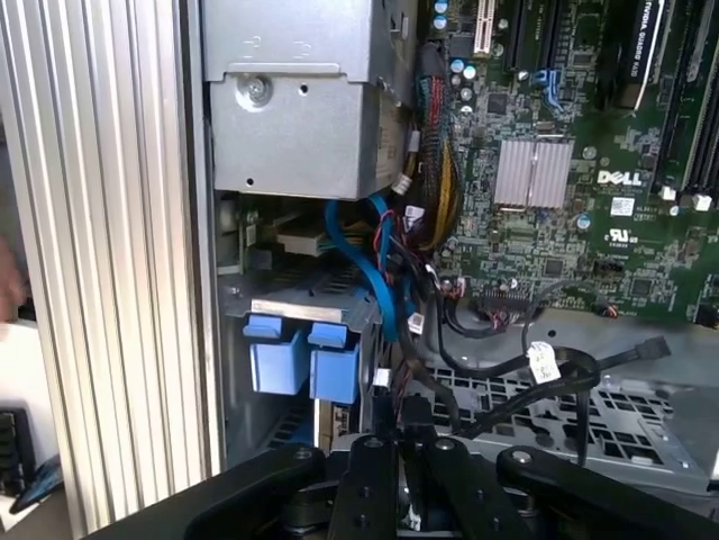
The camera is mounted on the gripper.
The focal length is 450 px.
- the spot at column 520, row 64 z-depth (cm): 27.5
- the spot at column 257, row 291 camera distance (cm): 22.3
- depth reading for the spot at column 473, row 192 (cm): 30.3
- the spot at column 308, row 308 or the spot at column 167, row 419 nearer camera: spot at column 308, row 308
- the spot at column 125, row 37 vs the spot at column 631, row 57 closest: spot at column 631, row 57
- 3D dist the spot at column 167, row 419 to the spot at column 308, row 308 (cm): 32.0
- straight-line distance the spot at column 631, row 57 to the spot at column 520, row 64 (cm): 7.9
